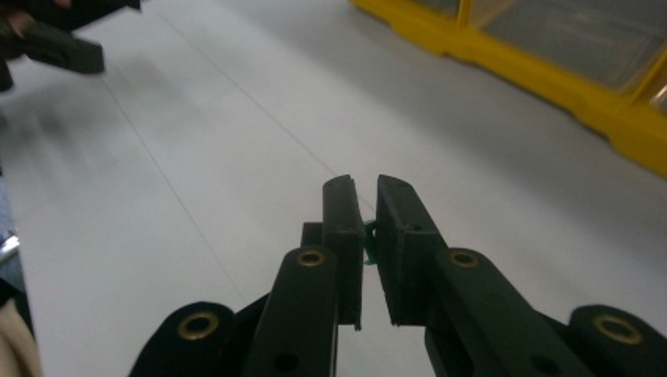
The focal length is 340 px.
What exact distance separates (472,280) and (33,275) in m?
0.279

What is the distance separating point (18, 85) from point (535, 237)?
1.622 ft

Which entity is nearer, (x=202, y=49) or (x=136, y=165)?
(x=136, y=165)

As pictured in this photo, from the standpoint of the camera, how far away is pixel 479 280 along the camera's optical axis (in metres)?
0.065

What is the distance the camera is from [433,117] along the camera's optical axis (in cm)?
24.6

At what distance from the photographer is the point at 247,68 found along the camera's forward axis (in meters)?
0.315

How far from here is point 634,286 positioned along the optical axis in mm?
164

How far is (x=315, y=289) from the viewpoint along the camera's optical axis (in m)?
0.062

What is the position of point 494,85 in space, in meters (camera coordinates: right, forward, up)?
(0.120, 0.252, 0.076)

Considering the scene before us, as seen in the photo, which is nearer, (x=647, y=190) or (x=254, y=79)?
(x=647, y=190)

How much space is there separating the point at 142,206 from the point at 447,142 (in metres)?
0.219

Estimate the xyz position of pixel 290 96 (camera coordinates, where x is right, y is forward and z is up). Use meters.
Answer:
(-0.035, 0.284, 0.076)

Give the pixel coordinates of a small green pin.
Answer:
(370, 237)

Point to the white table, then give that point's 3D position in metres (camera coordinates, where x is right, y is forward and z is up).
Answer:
(195,157), at (-0.105, 0.262, 0.023)

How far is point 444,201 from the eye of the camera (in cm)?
20.7

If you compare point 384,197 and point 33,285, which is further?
point 33,285

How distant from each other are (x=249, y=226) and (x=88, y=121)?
0.683 feet

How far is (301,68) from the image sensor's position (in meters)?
0.303

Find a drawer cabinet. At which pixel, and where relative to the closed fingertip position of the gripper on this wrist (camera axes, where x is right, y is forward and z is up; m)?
(567, 87), offset (0.136, 0.097, 0.069)

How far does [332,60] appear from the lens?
0.987ft
